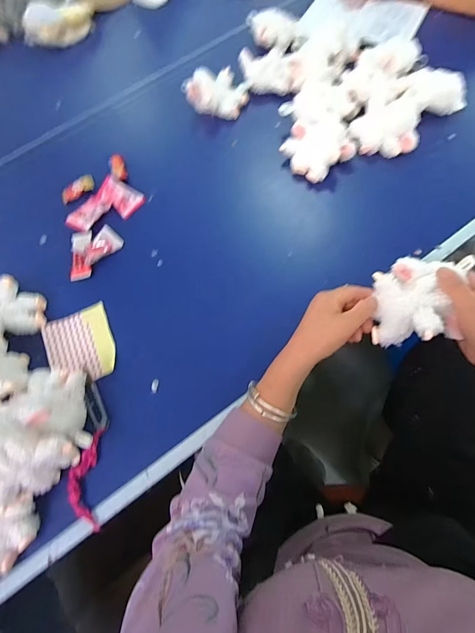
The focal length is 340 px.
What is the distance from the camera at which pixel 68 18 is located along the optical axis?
0.890m

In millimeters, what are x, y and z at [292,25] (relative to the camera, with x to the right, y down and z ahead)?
(124, -655, 774)

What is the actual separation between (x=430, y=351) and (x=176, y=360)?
0.403m

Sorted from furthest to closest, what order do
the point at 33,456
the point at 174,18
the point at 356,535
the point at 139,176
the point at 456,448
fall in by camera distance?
the point at 174,18
the point at 139,176
the point at 456,448
the point at 356,535
the point at 33,456

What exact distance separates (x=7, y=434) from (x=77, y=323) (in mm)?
207

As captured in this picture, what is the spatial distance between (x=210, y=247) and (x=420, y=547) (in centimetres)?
51.7

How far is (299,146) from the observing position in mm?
622

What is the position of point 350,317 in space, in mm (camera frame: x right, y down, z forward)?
(141, 1, 429)

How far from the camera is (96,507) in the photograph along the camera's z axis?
431 mm

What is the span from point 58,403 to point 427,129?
751 mm

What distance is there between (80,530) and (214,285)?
37.3 centimetres

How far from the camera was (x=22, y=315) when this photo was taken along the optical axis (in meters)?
0.551

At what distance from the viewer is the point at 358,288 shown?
45.0cm

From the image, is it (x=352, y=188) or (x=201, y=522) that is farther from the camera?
(x=352, y=188)

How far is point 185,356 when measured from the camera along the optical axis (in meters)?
0.509

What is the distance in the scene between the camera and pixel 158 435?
0.476m

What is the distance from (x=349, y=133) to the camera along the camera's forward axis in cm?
62.3

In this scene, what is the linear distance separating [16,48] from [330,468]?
1.425 metres

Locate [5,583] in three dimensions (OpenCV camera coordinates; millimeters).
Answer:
(-271, 312, 402)

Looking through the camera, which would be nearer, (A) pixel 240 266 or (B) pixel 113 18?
(A) pixel 240 266

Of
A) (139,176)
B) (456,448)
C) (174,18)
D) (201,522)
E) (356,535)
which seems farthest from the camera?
(174,18)

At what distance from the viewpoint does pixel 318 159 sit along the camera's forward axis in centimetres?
59.9

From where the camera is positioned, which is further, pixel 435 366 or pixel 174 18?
pixel 174 18
